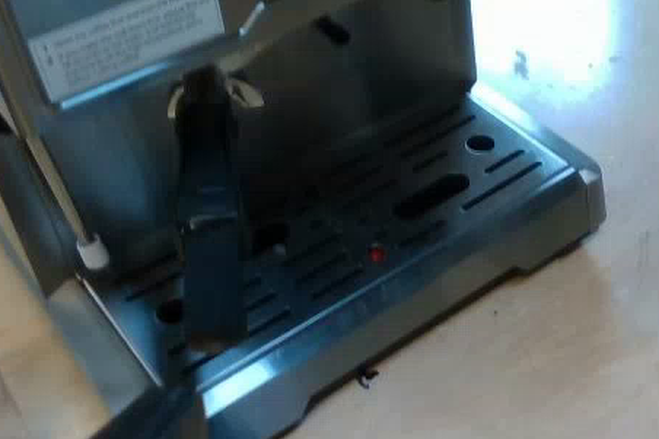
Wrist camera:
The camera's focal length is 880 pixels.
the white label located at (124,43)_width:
2.5 centimetres.
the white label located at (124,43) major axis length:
6.8 centimetres.
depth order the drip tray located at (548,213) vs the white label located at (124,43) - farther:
The drip tray.
